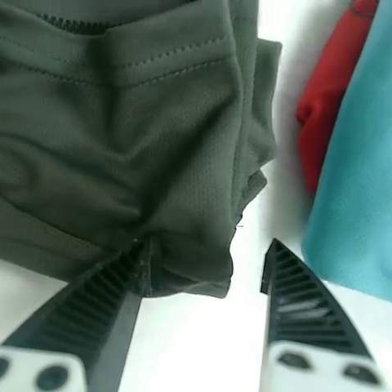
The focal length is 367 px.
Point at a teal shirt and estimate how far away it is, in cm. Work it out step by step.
Position in the image: (383, 163)
Edges: (366, 39), (366, 292)
Apparent size = 292 - 39 = 253 px
Physical size: about 9.4 cm
Distance from the camera = focal length * physical size / apparent size = 367 * 9.4 / 253 = 13.6 cm
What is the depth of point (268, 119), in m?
0.147
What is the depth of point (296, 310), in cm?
9.2
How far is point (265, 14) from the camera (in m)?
0.167
